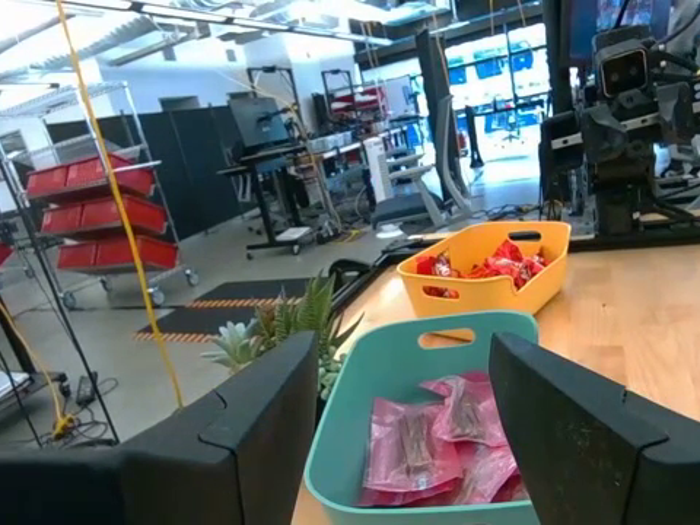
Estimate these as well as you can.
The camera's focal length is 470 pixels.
Up-down offset from the TCP line to the red pack at [414, 464], per the wrist camera? 17.1 centimetres down
For this image, determine the depth of the red pack at [414, 464]. 30.8 centimetres
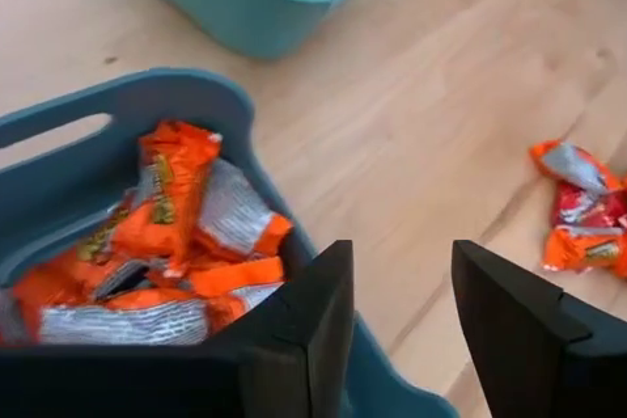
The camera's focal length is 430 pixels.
For this image, determine the depth of the orange packet at [153, 233]. 17.7 centimetres
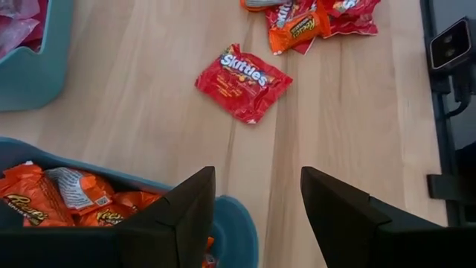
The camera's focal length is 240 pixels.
For this image, determine the depth of the orange candy packet at [32, 196]. 18.1 centimetres
